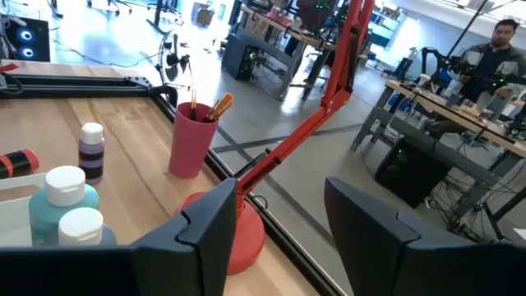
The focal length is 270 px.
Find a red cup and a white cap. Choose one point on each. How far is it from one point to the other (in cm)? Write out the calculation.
Red cup: at (194, 132), depth ~ 45.1 cm
White cap: at (64, 177), depth ~ 21.5 cm
Gap in the image plane ~ 6.7 cm
Depth gap = 45.1 - 21.5 = 23.6 cm
Distance = sqrt(gap in the image plane**2 + depth gap**2) = sqrt(6.7**2 + 23.6**2) = 24.5 cm
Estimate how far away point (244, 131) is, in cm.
254.3
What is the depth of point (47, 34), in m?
1.91
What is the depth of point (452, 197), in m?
2.53
